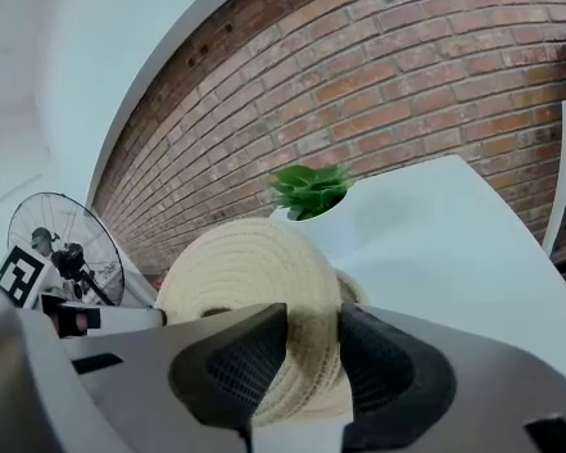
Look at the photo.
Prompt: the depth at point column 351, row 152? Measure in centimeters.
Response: I'd estimate 53.4 centimeters.

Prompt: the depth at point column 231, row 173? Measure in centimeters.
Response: I'd estimate 76.6 centimeters.

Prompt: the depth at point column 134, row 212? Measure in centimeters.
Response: I'd estimate 137.5 centimeters.

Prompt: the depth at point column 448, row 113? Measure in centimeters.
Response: I'd estimate 35.4 centimeters.

